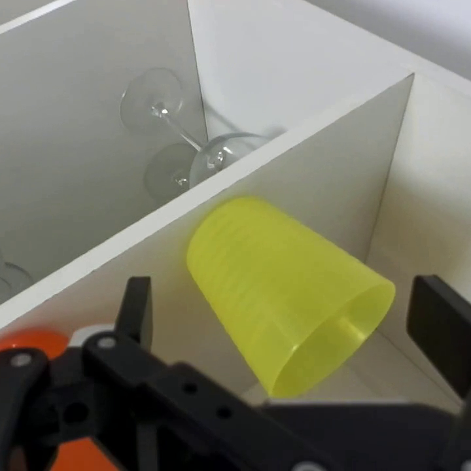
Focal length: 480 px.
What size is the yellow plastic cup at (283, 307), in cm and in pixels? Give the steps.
Actual span ≈ 10.0 cm
Edge pixels: (189, 244), (352, 353)
Span in the image = sqrt((352 - 189)^2 + (353 - 244)^2) = 196 px
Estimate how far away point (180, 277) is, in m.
0.269
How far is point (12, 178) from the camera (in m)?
0.463
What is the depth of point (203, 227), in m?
0.249
